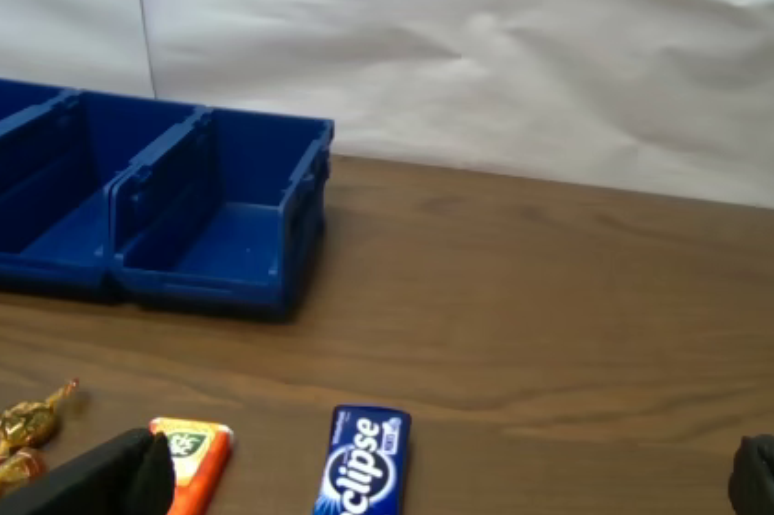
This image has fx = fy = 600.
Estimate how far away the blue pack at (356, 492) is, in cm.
25.8
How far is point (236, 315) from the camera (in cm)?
38.3
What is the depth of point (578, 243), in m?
0.523
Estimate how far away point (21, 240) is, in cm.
40.3
